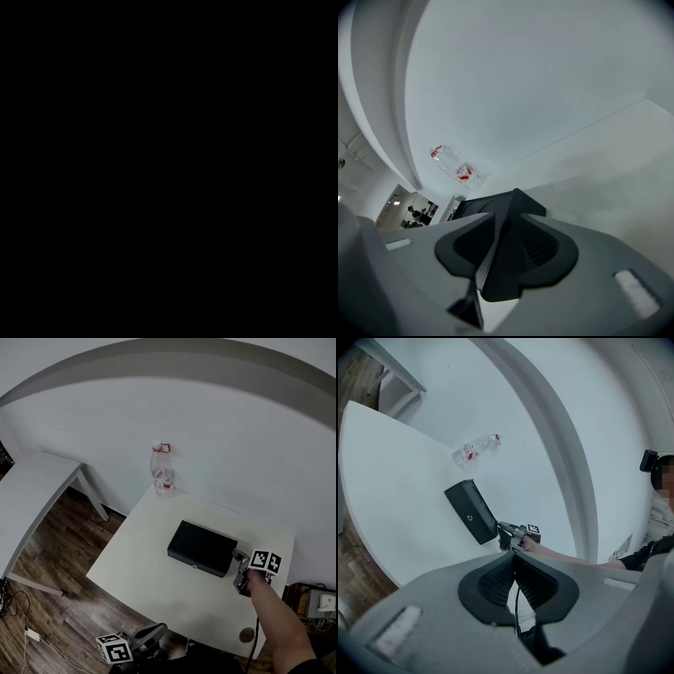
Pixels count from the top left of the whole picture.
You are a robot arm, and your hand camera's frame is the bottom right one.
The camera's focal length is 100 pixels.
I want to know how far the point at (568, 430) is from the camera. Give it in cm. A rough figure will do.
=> 46
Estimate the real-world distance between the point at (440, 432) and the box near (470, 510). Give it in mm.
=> 611
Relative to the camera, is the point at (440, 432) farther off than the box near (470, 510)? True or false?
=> True.
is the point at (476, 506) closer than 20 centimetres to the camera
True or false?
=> False.
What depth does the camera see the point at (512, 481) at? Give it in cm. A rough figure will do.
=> 63
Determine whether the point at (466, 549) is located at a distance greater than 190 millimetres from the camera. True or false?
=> True.
